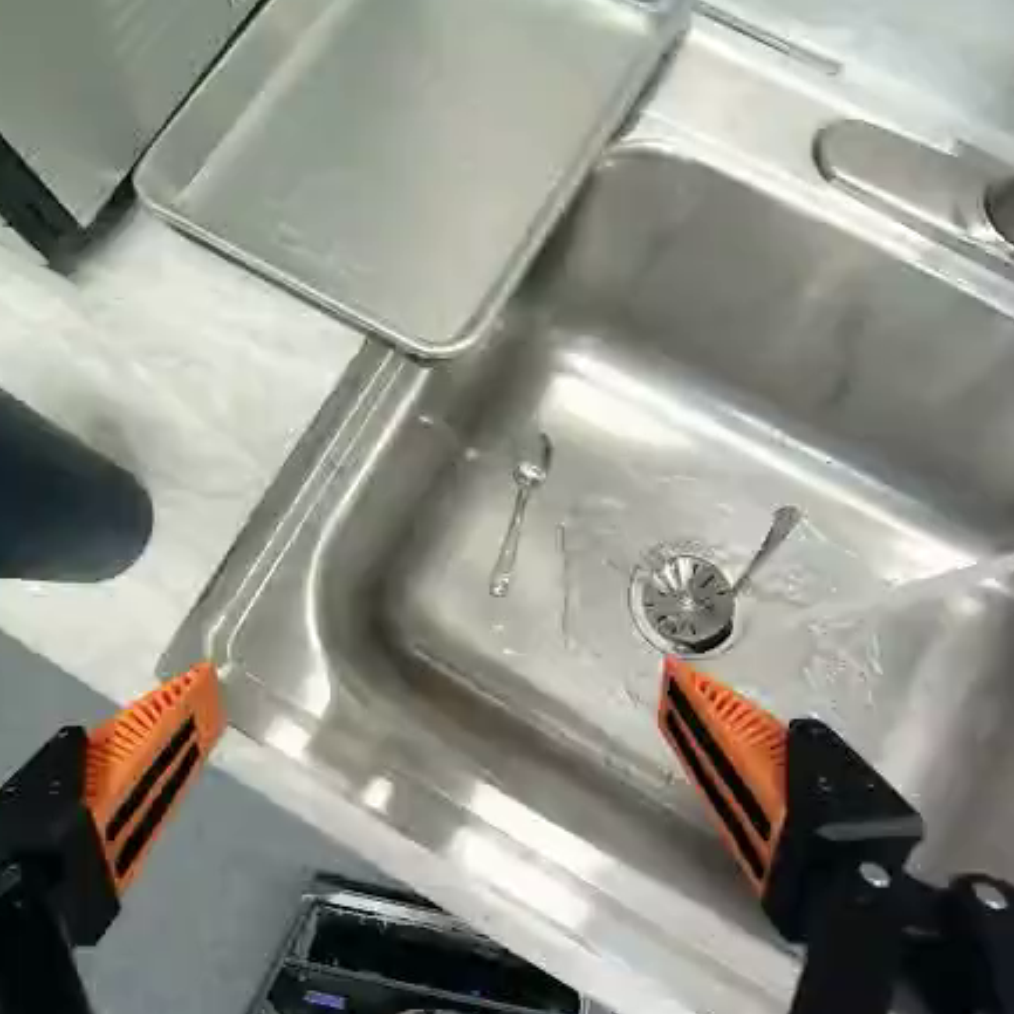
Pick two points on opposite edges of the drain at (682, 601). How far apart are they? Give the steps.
Real size ≈ 9.3 cm
Edges: (631, 601), (734, 601)
Size in the image = 734 − 631 = 103 px
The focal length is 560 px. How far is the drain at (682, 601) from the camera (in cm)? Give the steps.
Depth = focal length × real size / size in the image = 560 × 9.3 / 103 = 50.6 cm
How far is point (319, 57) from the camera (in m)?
0.36
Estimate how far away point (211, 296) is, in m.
0.34
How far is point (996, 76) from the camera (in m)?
0.33
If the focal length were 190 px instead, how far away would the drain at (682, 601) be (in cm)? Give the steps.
Depth = focal length × real size / size in the image = 190 × 9.3 / 103 = 17.2 cm
